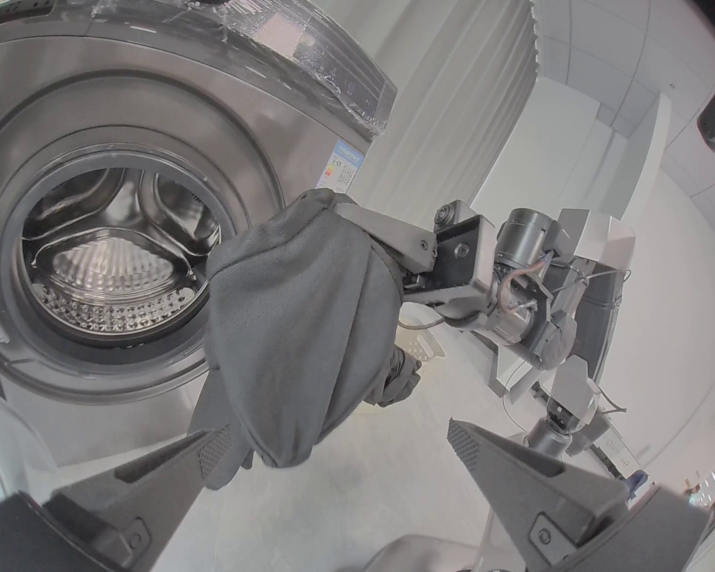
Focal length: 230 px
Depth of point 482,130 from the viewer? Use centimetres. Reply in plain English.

Somewhere near 141 cm.

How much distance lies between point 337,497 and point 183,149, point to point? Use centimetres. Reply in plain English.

~80 cm

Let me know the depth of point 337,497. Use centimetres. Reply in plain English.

Roughly 49 cm from the viewpoint.

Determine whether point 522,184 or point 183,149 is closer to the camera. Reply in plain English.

That would be point 183,149.

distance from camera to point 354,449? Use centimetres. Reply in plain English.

Around 66 cm.

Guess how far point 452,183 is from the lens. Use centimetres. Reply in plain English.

It's 161 cm away.

